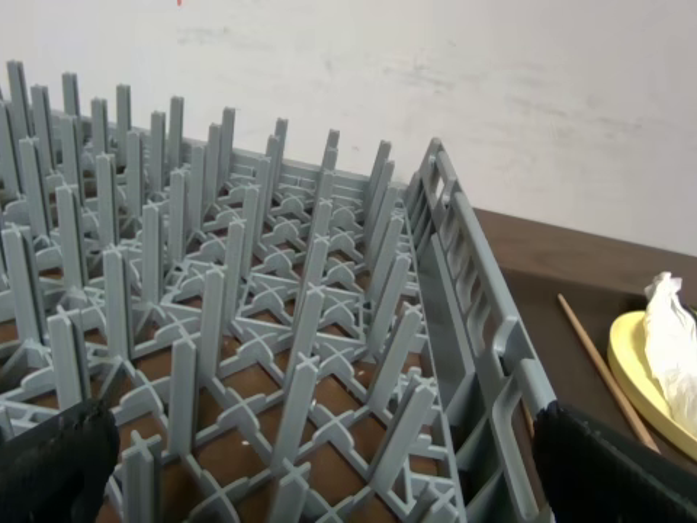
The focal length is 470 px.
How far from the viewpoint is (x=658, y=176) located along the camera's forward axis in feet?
1.998

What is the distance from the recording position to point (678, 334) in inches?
16.78

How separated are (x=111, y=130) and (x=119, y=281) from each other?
294mm

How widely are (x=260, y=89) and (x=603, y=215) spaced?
1.543ft

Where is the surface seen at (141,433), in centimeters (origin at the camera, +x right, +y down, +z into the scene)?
(-11.1, 9.2, 24.4)

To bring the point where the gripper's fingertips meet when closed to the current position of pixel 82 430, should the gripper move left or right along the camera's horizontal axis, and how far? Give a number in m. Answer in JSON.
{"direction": "left", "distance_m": 0.042}

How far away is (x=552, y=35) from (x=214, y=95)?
39.1cm

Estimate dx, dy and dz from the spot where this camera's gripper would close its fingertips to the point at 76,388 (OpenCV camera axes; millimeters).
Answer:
(-120, 25, 115)

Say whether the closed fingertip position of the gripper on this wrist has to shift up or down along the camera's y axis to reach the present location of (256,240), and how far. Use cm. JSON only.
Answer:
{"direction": "up", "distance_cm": 5.2}

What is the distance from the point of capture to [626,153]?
594 mm

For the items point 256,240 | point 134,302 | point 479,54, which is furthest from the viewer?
point 479,54

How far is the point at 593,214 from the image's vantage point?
63.7cm

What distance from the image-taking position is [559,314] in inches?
17.83

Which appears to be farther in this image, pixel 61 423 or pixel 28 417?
pixel 28 417

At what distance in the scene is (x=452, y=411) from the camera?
11.63 inches

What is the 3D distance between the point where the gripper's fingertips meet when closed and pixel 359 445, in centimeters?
19.6

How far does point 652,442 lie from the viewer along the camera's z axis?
0.335m

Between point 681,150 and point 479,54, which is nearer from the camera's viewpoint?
point 479,54

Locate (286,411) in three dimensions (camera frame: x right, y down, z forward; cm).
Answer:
(-2.8, 6.9, 21.4)

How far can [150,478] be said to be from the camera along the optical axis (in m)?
0.154

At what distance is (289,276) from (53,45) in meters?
0.430

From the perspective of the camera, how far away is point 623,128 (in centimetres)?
57.9

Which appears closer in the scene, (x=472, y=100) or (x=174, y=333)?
(x=174, y=333)

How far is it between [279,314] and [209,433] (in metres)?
0.112

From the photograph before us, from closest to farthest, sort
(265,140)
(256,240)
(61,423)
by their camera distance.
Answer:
(61,423)
(256,240)
(265,140)

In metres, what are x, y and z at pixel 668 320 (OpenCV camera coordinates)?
(0.285, 0.053, 0.435)

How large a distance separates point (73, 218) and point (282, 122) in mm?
240
